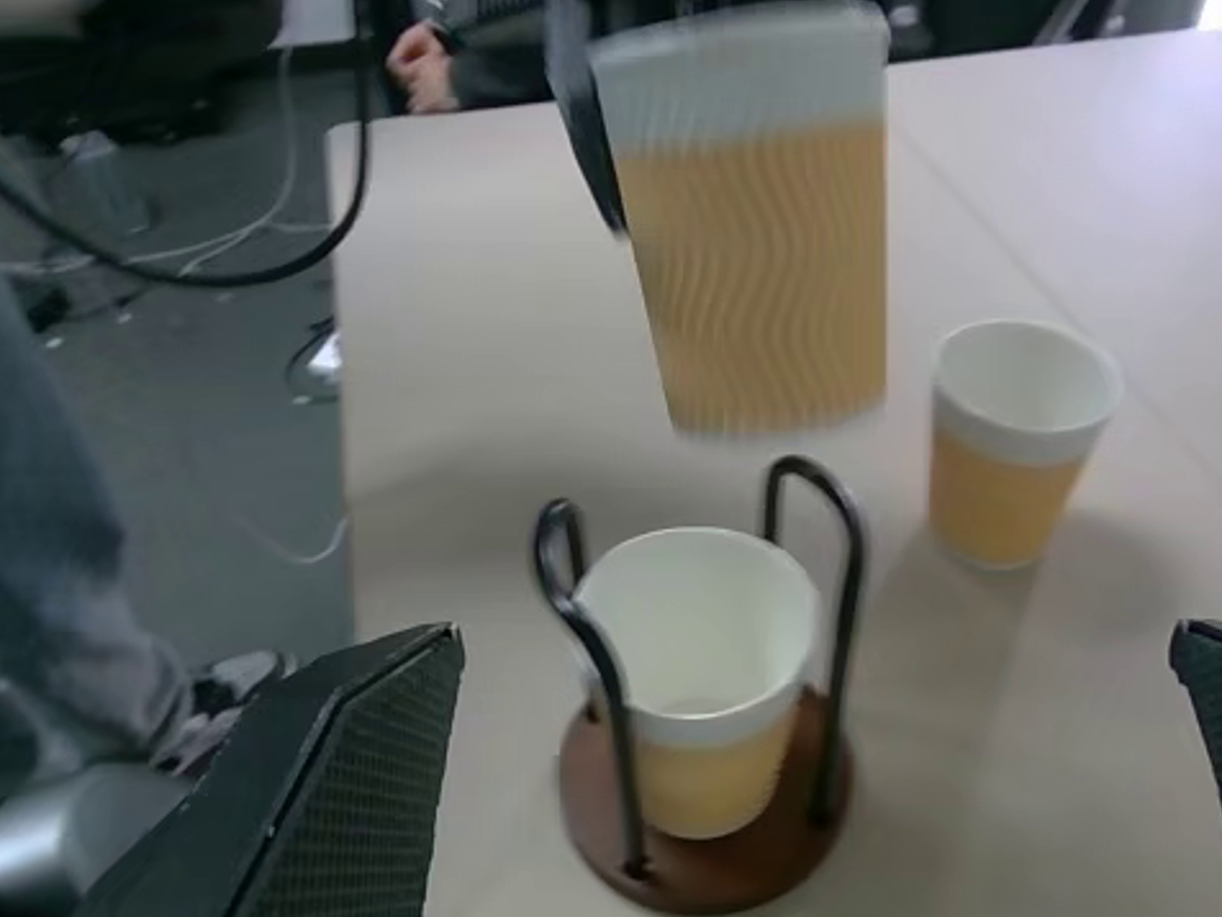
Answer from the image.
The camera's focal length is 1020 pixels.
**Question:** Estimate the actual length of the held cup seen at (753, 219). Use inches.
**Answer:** 3.4

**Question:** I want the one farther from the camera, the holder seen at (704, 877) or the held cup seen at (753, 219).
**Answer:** holder

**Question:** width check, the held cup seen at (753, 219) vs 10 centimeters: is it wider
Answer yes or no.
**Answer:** no

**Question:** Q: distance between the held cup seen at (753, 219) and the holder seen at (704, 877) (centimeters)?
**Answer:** 21.3

